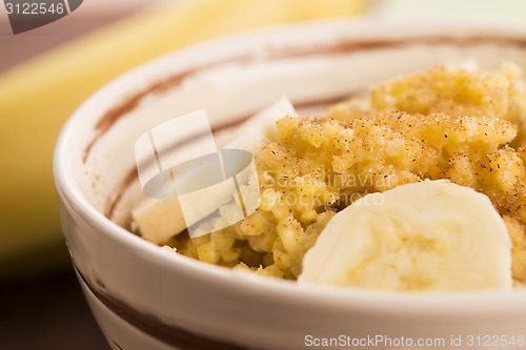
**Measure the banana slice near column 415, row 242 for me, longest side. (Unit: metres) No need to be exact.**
close to 0.03m

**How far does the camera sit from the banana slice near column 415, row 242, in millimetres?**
146mm or so.

